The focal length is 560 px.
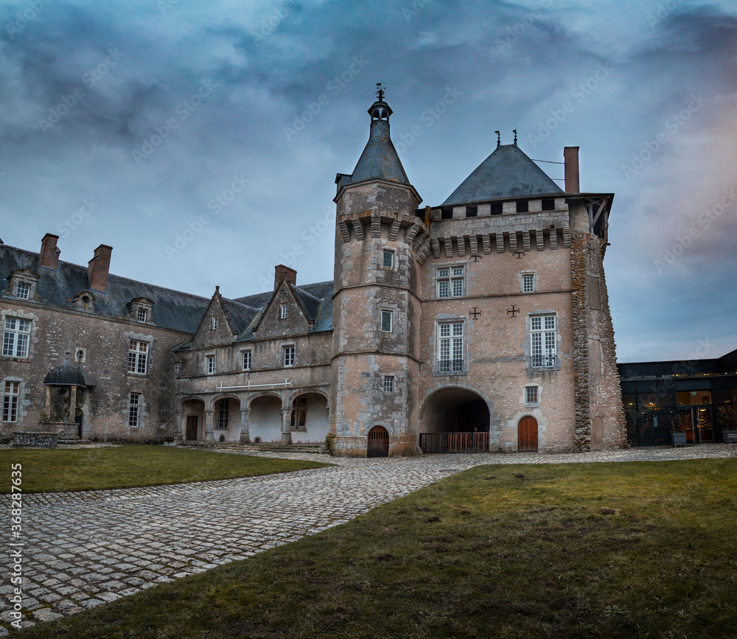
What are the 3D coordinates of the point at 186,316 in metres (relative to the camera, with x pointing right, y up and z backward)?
(-11.83, 0.19, -36.56)

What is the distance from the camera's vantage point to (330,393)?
25547 mm

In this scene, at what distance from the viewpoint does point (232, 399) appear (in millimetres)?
32938

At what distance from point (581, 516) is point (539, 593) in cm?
309

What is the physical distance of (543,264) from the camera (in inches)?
961

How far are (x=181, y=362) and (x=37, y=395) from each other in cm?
819

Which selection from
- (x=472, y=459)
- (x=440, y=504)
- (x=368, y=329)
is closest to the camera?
(x=440, y=504)

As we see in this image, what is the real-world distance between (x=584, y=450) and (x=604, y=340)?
4.90m

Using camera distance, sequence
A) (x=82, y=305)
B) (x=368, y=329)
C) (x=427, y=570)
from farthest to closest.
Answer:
1. (x=82, y=305)
2. (x=368, y=329)
3. (x=427, y=570)

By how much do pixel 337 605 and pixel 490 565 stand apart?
1717 millimetres

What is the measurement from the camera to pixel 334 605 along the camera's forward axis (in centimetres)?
457

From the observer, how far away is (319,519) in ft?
27.6

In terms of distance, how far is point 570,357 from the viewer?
23.2m

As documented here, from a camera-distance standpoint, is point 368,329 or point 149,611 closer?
point 149,611

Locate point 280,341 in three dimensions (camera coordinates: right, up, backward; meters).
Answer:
(-4.56, -1.14, -29.19)

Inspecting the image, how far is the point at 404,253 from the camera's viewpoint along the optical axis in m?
24.4

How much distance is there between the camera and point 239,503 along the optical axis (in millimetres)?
10102

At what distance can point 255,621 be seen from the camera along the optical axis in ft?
14.1

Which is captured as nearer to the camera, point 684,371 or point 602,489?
point 602,489

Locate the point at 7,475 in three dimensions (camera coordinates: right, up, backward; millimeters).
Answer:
(-8007, -3444, -12492)

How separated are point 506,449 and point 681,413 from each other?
8.23 meters

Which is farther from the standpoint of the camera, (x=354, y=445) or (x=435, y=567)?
(x=354, y=445)

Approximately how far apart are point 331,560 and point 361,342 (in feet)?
57.8
